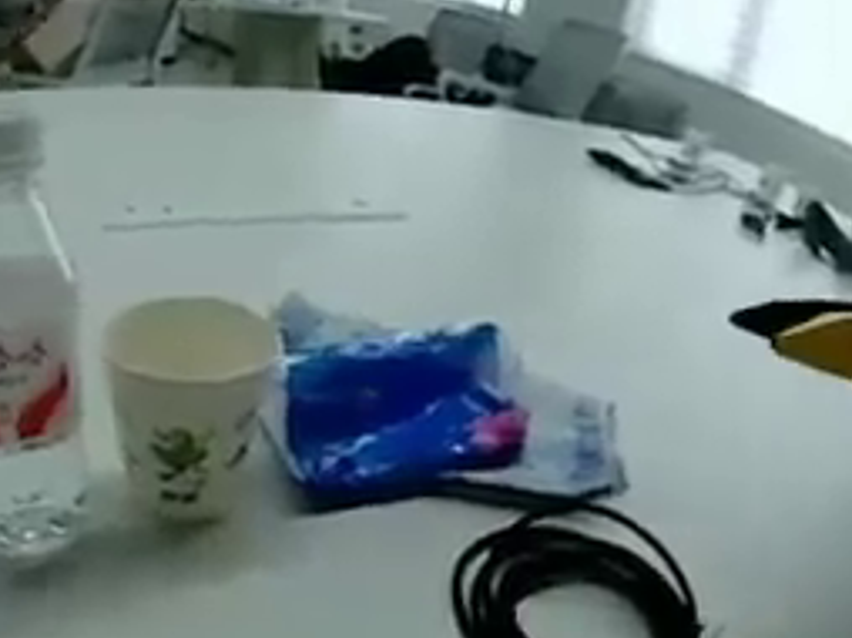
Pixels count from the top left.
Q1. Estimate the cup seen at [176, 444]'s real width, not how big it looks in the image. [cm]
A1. 5.6 centimeters

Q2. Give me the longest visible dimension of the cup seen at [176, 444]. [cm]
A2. 9.9 centimeters

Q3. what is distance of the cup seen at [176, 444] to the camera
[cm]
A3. 27.8 centimeters

